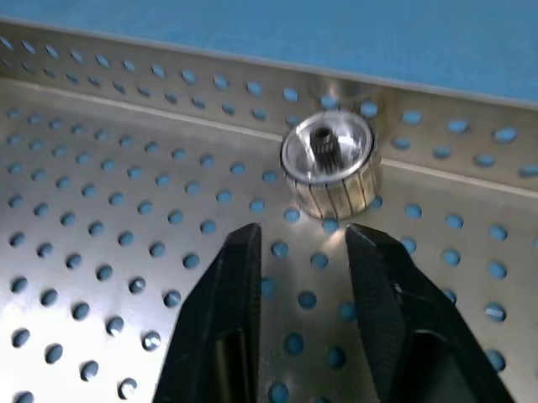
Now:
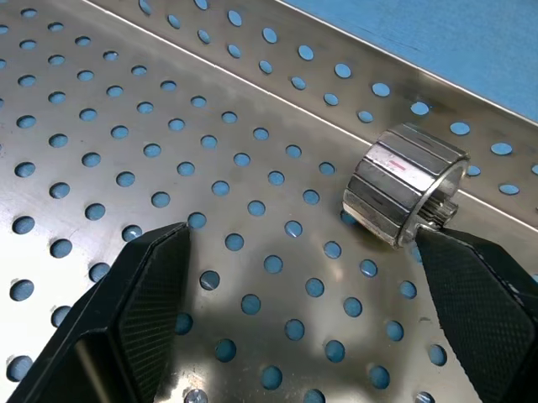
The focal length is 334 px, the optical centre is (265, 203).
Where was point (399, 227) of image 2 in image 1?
moved
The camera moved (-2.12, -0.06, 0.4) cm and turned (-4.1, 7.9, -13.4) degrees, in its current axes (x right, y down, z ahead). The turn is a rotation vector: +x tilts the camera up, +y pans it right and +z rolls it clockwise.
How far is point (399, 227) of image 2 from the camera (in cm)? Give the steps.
Match in image 1: it moved, so can't triangulate
Estimated depth ≈ 9.3 cm
